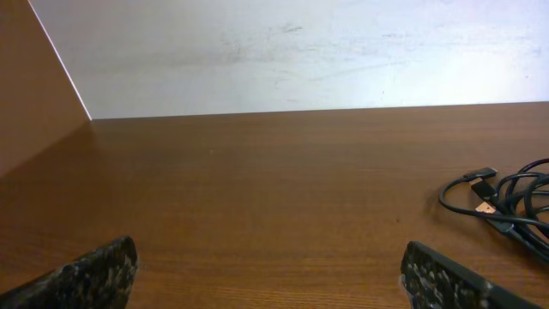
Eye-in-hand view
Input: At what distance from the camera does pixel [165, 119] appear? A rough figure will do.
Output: 66 cm
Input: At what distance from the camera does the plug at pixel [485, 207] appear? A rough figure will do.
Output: 33 cm
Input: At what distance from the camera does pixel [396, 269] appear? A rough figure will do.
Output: 27 cm
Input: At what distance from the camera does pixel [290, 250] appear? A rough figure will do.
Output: 31 cm
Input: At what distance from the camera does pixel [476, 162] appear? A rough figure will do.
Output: 41 cm
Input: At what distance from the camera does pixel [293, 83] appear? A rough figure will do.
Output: 60 cm
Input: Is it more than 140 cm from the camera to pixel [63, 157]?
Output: No
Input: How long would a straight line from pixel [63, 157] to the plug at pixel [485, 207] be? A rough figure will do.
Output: 71 cm
